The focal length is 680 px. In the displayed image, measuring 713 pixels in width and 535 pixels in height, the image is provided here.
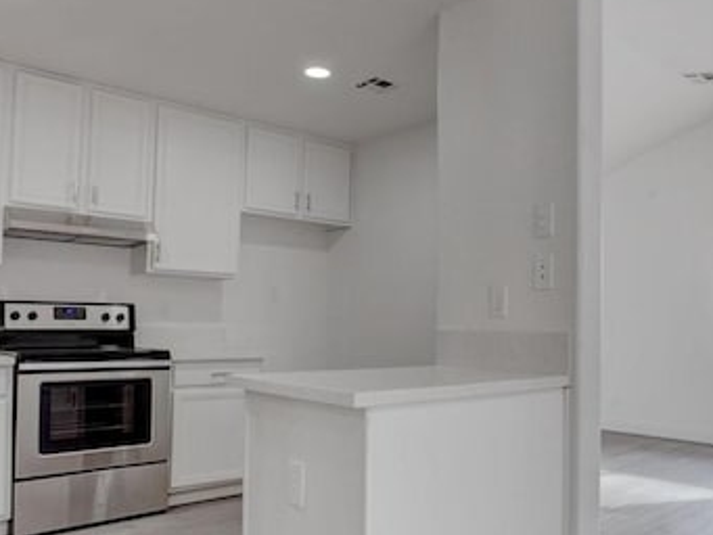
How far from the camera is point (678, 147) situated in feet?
20.1

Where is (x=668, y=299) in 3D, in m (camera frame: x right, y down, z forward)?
(2.92, 0.30, 6.13)

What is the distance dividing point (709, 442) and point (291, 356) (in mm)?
3722

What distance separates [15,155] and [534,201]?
108 inches

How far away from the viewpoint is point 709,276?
5.85 metres

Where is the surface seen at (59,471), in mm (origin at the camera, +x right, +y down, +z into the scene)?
(-1481, 1036, 3557)

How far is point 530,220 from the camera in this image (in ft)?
8.11

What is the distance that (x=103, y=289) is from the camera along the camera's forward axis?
172 inches

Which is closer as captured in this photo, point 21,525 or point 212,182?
point 21,525

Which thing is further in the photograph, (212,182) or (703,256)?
(703,256)

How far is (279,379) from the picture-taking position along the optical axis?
6.87 feet

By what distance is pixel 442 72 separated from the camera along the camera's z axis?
2.95m

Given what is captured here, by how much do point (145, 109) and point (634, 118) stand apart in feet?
12.5

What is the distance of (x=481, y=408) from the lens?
1998 millimetres

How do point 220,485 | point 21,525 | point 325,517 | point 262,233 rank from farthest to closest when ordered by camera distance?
point 262,233, point 220,485, point 21,525, point 325,517

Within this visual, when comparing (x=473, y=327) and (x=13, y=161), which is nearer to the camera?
(x=473, y=327)

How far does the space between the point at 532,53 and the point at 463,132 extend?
41 cm

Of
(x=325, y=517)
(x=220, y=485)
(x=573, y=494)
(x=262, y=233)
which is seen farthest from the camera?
(x=262, y=233)

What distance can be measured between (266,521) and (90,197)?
2524 mm

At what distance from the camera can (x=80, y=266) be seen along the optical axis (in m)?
4.31

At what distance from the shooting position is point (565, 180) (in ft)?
7.76

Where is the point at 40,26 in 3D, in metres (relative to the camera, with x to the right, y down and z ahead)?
(-1.40, -1.08, 3.33)

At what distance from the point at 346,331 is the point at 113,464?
2058 mm
